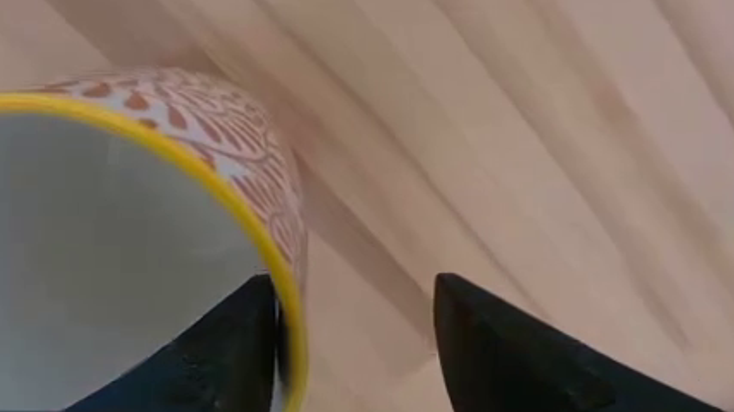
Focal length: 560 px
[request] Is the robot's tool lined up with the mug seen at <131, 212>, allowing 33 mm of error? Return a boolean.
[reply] False
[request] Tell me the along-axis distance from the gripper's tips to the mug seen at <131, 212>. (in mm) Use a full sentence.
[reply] The fingertips would come level with the mug seen at <131, 212> after a forward move of 80 mm.
